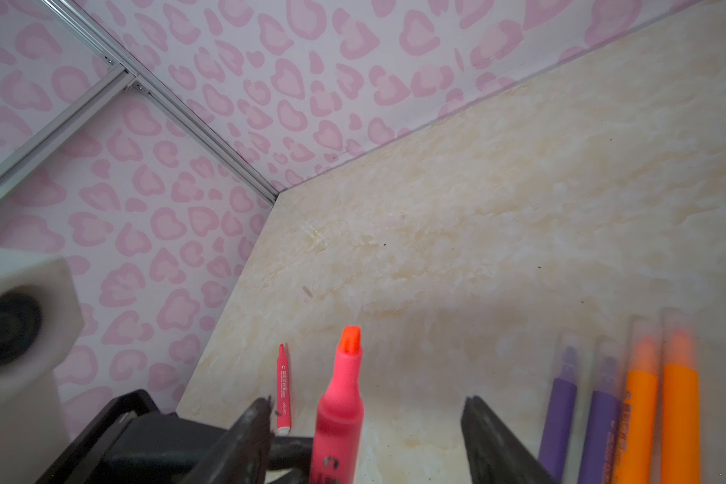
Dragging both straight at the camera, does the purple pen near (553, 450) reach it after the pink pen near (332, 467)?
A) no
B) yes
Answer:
B) yes
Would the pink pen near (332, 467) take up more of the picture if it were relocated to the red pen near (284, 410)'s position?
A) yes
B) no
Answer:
B) no
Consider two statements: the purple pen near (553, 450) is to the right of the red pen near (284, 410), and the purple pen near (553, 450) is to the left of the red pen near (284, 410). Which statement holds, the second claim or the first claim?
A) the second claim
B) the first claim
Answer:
B) the first claim
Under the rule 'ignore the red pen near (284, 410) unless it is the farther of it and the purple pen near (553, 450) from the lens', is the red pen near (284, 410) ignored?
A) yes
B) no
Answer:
B) no
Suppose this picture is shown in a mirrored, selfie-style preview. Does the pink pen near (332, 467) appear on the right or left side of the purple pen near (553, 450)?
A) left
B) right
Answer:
B) right
